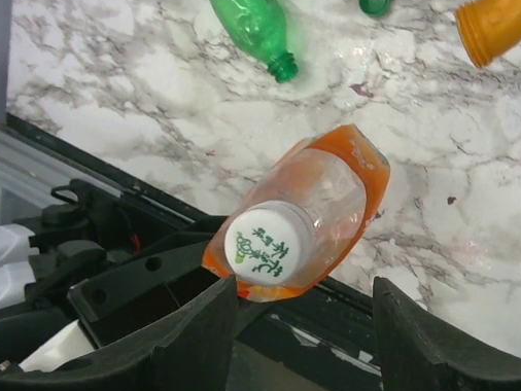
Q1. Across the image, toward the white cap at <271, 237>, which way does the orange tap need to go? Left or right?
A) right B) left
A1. B) left

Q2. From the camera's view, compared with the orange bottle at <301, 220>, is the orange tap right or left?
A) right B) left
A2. A) right

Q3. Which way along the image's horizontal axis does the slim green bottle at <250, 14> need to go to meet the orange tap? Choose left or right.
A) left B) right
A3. B) right

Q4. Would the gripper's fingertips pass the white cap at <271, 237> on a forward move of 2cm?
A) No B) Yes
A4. B) Yes

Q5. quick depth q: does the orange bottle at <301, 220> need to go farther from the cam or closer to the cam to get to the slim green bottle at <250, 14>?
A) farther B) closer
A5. A) farther

